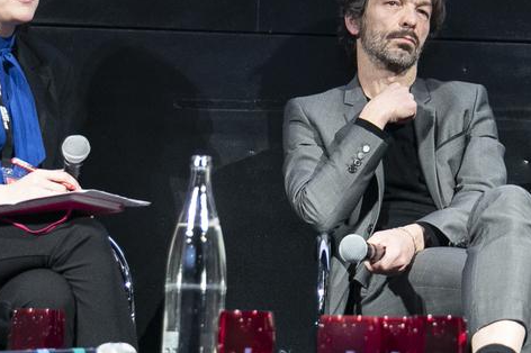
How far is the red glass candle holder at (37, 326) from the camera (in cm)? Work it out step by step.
Edge pixels: (8, 328), (67, 328)
Real size ≈ 8.2 cm
Size in the image = 67 - 8 = 59 px
Focal length ≈ 1480 px
Depth = focal length · real size / size in the image = 1480 · 8.2 / 59 = 205.7 cm
